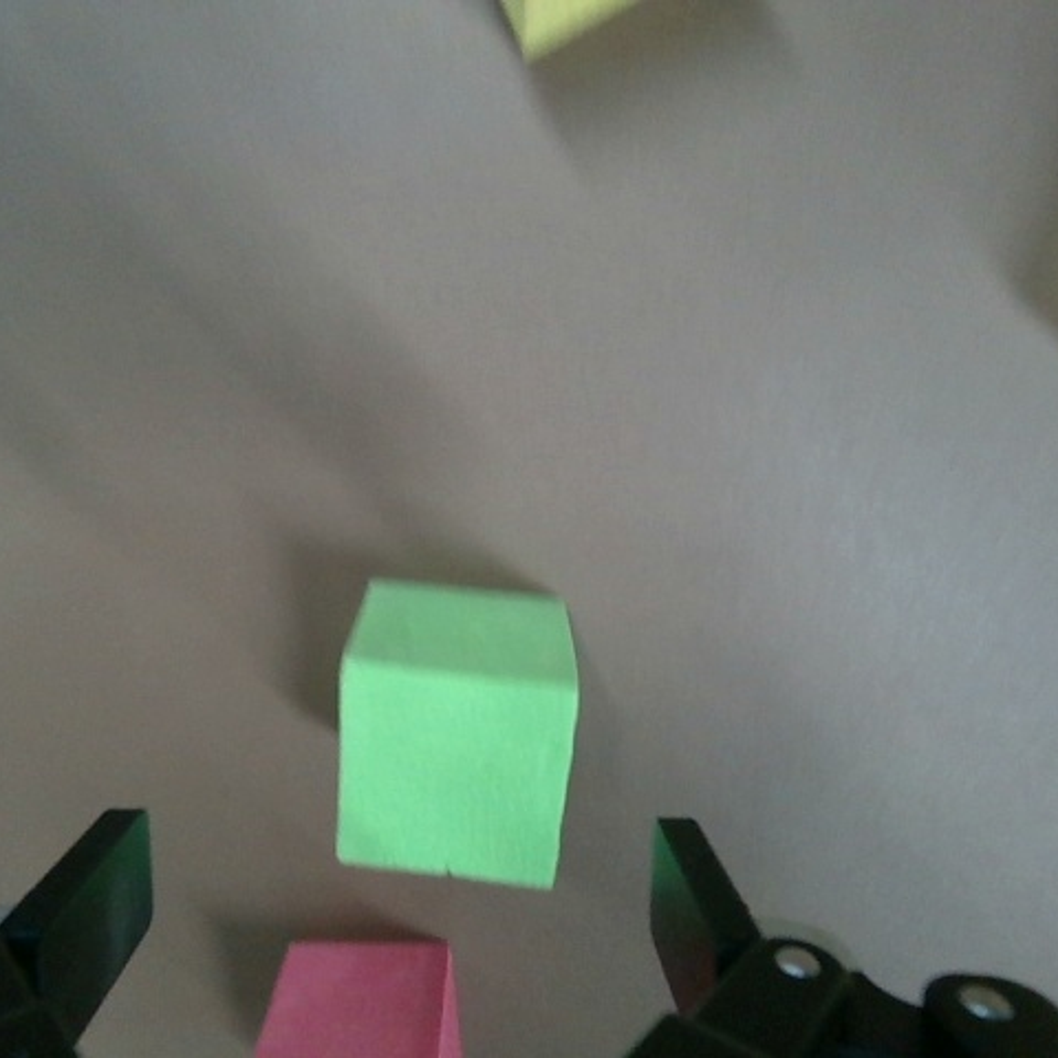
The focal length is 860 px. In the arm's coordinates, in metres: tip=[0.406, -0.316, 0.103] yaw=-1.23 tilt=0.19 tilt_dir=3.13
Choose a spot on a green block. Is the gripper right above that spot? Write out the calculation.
Green block: at (457, 673)
Where the gripper would land: (428, 734)
Error right in the image ≈ 0.008 m
Error up in the image ≈ 0.015 m
Image right, in the arm's axes = (cos(yaw), sin(yaw)) = (cos(-1.23), sin(-1.23)) = (0.334, -0.942)
Image up, in the arm's axes = (-sin(yaw), cos(yaw)) = (0.942, 0.334)
Move = error right × image right + error up × image up = 0.008 × (0.334, -0.942) + 0.015 × (0.942, 0.334) = (0.017, -0.003) m
New position = tip + move = (0.406, -0.316) + (0.017, -0.003) = (0.423, -0.319) m
Length of the move = √(0.017² + (-0.003)²) = 0.017 m
Lined up (within 0.02 m)? 0.017 < 0.02, so yes
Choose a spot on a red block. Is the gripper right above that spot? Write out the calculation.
Red block: at (349, 1001)
Where the gripper would land: (428, 734)
Error right in the image ≈ -0.035 m
Error up in the image ≈ -0.121 m
Image right, in the arm's axes = (cos(yaw), sin(yaw)) = (cos(-1.23), sin(-1.23)) = (0.334, -0.942)
Image up, in the arm's axes = (-sin(yaw), cos(yaw)) = (0.942, 0.334)
Move = error right × image right + error up × image up = -0.035 × (0.334, -0.942) + (-0.121) × (0.942, 0.334) = (-0.126, -0.007) m
New position = tip + move = (0.406, -0.316) + (-0.126, -0.007) = (0.280, -0.323) m
Length of the move = √((-0.126)² + (-0.007)²) = 0.126 m
Lined up (within 0.02 m)? 0.126 ≥ 0.02, so no
